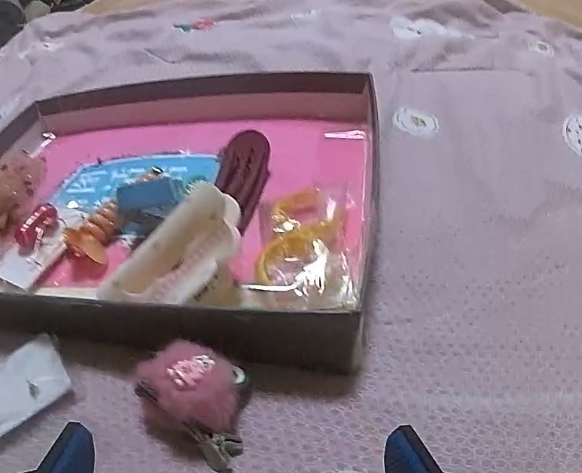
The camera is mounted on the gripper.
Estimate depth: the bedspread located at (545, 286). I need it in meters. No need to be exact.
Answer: The camera is 0.21m from the bedspread located at (545, 286).
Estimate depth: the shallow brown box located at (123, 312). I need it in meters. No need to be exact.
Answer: The camera is 0.18m from the shallow brown box located at (123, 312).
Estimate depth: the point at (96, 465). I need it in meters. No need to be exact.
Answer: The camera is 0.16m from the point at (96, 465).
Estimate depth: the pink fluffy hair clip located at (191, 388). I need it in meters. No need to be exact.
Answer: The camera is 0.16m from the pink fluffy hair clip located at (191, 388).
